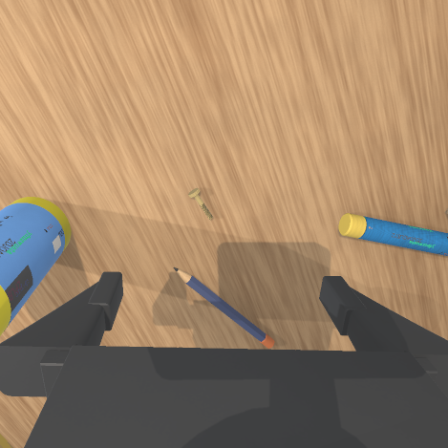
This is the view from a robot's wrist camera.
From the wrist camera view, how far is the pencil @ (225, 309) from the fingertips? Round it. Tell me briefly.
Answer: Looks like 16 cm.
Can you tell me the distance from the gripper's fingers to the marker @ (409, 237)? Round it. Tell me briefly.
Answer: Estimated at 19 cm.
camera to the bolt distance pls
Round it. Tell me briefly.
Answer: I'd say 27 cm.
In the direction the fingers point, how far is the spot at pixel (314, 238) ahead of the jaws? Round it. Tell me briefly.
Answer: Around 13 cm forward.
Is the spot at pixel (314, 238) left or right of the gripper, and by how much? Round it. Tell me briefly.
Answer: Around 9 cm right.
